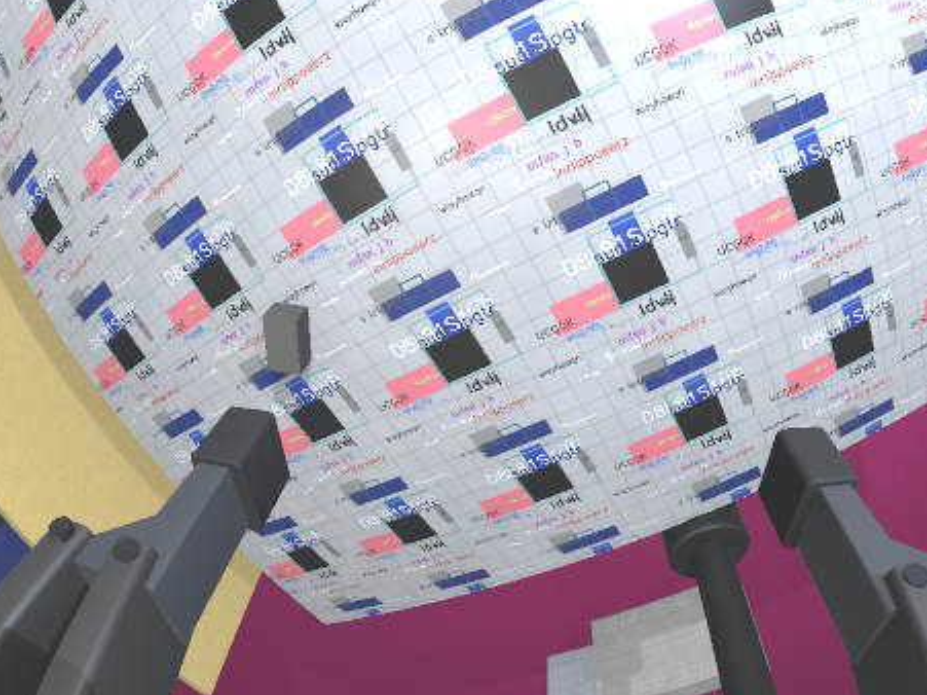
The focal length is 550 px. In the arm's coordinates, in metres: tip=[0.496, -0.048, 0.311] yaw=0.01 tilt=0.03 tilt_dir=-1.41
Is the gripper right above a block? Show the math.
Block: pixel (286, 338)
Where the gripper would land: (533, 167)
Offset right in the image ≈ -0.188 m
Offset up in the image ≈ -0.127 m
Image right, in the arm's axes = (cos(yaw), sin(yaw)) = (cos(0.01), sin(0.01)) = (1.000, 0.010)
Image up, in the arm's axes = (-sin(yaw), cos(yaw)) = (-0.010, 1.000)
Move = offset right * image right + offset up * image up = -0.188 * (1.000, 0.010) + (-0.127) * (-0.010, 1.000) = (-0.187, -0.129) m
Goal = tip + move = (0.496, -0.048) + (-0.187, -0.129) = (0.309, -0.177) m
Length of the move = sqrt((-0.187)^2 + (-0.129)^2) = 0.227 m
Lined up (within 0.02 m)? 0.227 >= 0.02, so no
